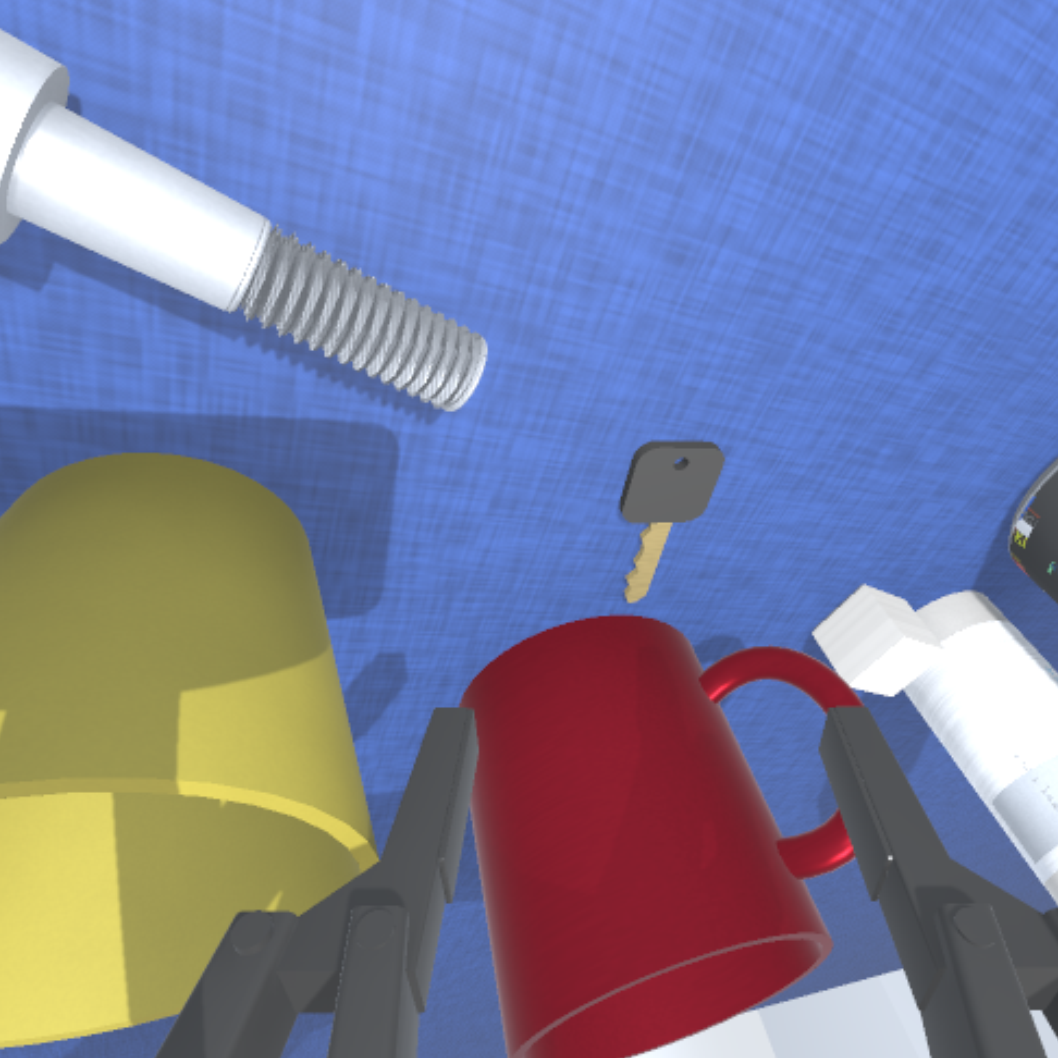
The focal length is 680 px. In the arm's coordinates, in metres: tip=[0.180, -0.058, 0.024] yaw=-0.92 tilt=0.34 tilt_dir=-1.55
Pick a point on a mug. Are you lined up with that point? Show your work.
Mug: at (636, 843)
Spot straight below the gripper: (559, 489)
Error right in the image ≈ 0.001 m
Error up in the image ≈ -0.053 m
Image right, in the arm's axes = (cos(yaw), sin(yaw)) = (cos(-0.92), sin(-0.92)) = (0.606, -0.796)
Image up, in the arm's axes = (-sin(yaw), cos(yaw)) = (0.796, 0.606)
Move = error right * image right + error up * image up = 0.001 * (0.606, -0.796) + (-0.053) * (0.796, 0.606) = (-0.042, -0.033) m
New position = tip + move = (0.180, -0.058) + (-0.042, -0.033) = (0.138, -0.091) m
Distance to move = sqrt((-0.042)^2 + (-0.033)^2) = 0.053 m
Lined up (within 0.02 m)? 0.053 >= 0.02, so no
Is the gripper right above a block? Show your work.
Block: at (878, 641)
Spot straight below the gripper: (559, 489)
Error right in the image ≈ 0.101 m
Error up in the image ≈ -0.072 m
Image right, in the arm's axes = (cos(yaw), sin(yaw)) = (cos(-0.92), sin(-0.92)) = (0.606, -0.796)
Image up, in the arm's axes = (-sin(yaw), cos(yaw)) = (0.796, 0.606)
Move = error right * image right + error up * image up = 0.101 * (0.606, -0.796) + (-0.072) * (0.796, 0.606) = (0.004, -0.124) m
New position = tip + move = (0.180, -0.058) + (0.004, -0.124) = (0.184, -0.182) m
Distance to move = sqrt(0.004^2 + (-0.124)^2) = 0.124 m
Lined up (within 0.02 m)? 0.124 >= 0.02, so no
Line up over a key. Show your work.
Key: at (665, 497)
Spot straight below the gripper: (559, 489)
Error right in the image ≈ 0.028 m
Error up in the image ≈ -0.006 m
Image right, in the arm's axes = (cos(yaw), sin(yaw)) = (cos(-0.92), sin(-0.92)) = (0.606, -0.796)
Image up, in the arm's axes = (-sin(yaw), cos(yaw)) = (0.796, 0.606)
Move = error right * image right + error up * image up = 0.028 * (0.606, -0.796) + (-0.006) * (0.796, 0.606) = (0.012, -0.026) m
New position = tip + move = (0.180, -0.058) + (0.012, -0.026) = (0.192, -0.084) m
Distance to move = sqrt(0.012^2 + (-0.026)^2) = 0.029 m
Lined up already (within 0.02 m)? 0.029 >= 0.02, so no
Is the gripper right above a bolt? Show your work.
Bolt: at (199, 236)
Spot straight below the gripper: (559, 489)
Error right in the image ≈ -0.053 m
Error up in the image ≈ 0.074 m
Image right, in the arm's axes = (cos(yaw), sin(yaw)) = (cos(-0.92), sin(-0.92)) = (0.606, -0.796)
Image up, in the arm's axes = (-sin(yaw), cos(yaw)) = (0.796, 0.606)
Move = error right * image right + error up * image up = -0.053 * (0.606, -0.796) + 0.074 * (0.796, 0.606) = (0.027, 0.087) m
New position = tip + move = (0.180, -0.058) + (0.027, 0.087) = (0.207, 0.029) m
Distance to move = sqrt(0.027^2 + 0.087^2) = 0.091 m
Lined up (within 0.02 m)? 0.091 >= 0.02, so no
